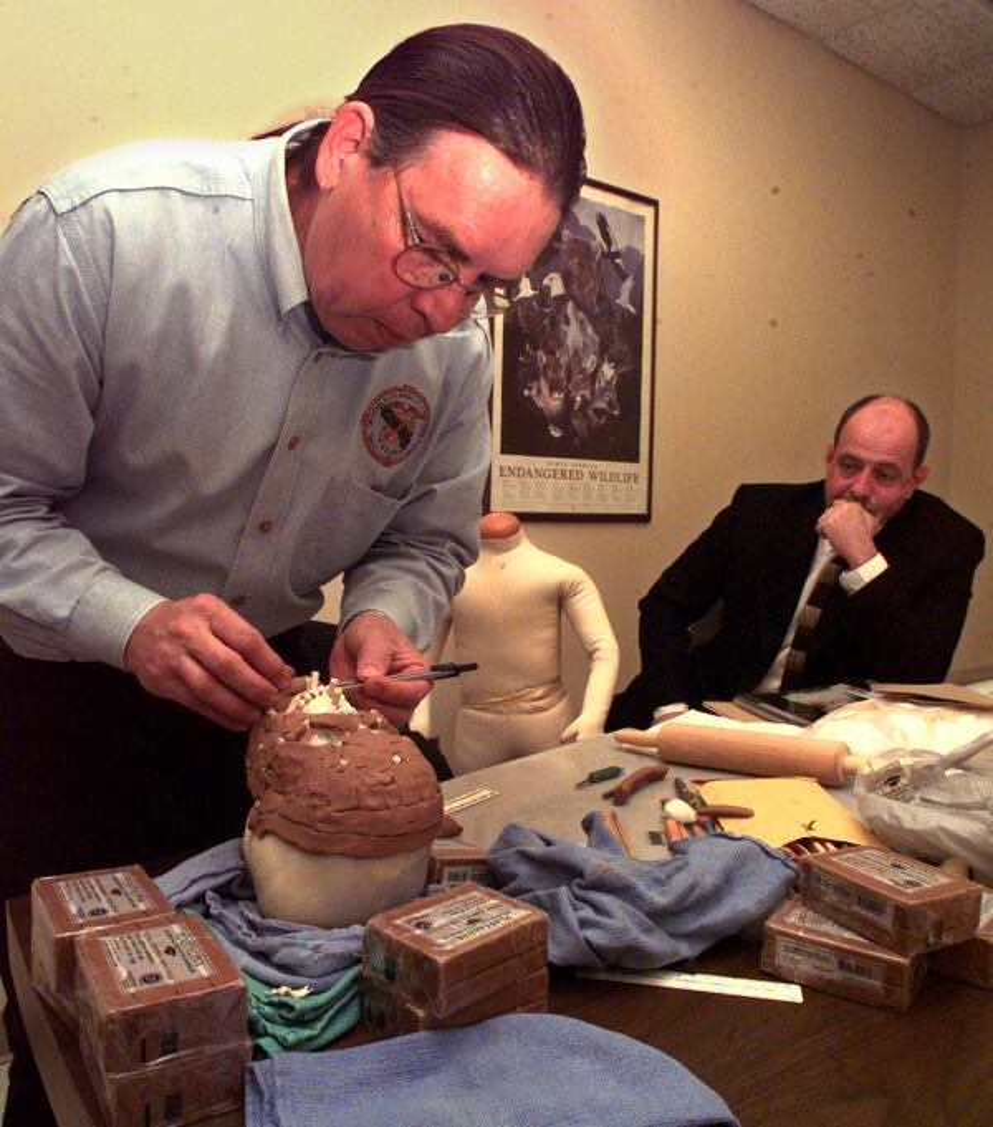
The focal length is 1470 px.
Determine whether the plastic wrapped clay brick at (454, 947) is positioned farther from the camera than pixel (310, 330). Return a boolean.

False

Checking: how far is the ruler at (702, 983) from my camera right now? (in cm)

133.6 centimetres.

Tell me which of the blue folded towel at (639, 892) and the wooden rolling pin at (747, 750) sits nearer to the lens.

The blue folded towel.

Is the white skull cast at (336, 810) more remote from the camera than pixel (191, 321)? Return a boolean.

False

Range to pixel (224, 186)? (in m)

1.651 metres.

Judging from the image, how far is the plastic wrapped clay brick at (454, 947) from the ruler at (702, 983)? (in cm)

27.2 centimetres.

